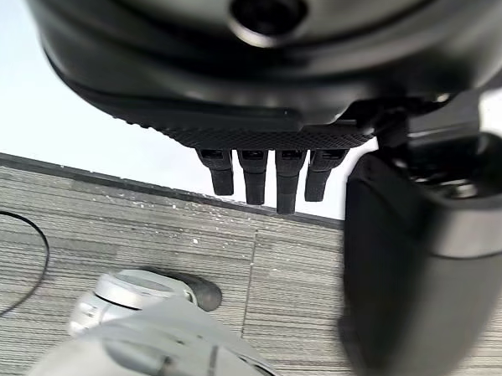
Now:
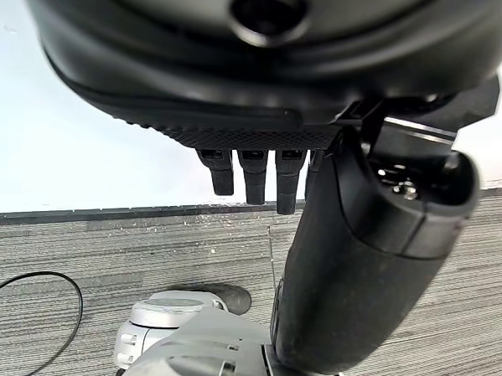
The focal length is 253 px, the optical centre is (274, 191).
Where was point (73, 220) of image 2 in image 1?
[58, 175]
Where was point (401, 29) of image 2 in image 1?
on the gripper
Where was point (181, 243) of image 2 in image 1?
[165, 225]
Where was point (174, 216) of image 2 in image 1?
[165, 197]
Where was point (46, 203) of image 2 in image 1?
[35, 151]
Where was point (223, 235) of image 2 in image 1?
[209, 228]
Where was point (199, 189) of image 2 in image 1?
[198, 177]
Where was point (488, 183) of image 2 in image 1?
hidden
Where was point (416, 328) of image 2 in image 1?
hidden
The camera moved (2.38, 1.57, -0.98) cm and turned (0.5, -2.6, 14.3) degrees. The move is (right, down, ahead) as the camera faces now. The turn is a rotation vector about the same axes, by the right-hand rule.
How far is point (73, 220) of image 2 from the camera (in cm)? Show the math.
Match in image 1: (58, 175)
Lens distortion: small
Without the rotation = (58, 175) rotated by (-0.5, 2.6, -14.3) degrees = (80, 228)
Parallax in y = 228 - 220 = 8 px, too small to triangulate
Depth by eye: about 53.5 cm
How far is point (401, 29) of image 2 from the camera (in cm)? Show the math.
Match in image 1: it moves with the camera, so can't triangulate
Depth by eye: about 4.2 cm
